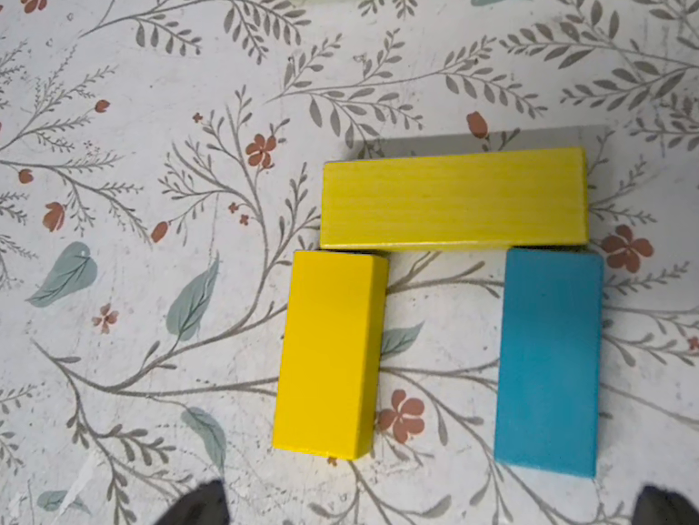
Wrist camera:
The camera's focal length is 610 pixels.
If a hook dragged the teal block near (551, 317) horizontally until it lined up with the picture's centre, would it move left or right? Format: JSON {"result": "left"}
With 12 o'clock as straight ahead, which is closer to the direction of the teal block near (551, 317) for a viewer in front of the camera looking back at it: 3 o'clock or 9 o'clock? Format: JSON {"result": "9 o'clock"}
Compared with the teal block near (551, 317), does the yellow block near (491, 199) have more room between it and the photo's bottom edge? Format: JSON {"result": "yes"}
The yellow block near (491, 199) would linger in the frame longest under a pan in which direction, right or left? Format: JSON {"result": "right"}
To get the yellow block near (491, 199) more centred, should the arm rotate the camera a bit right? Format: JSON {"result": "yes"}
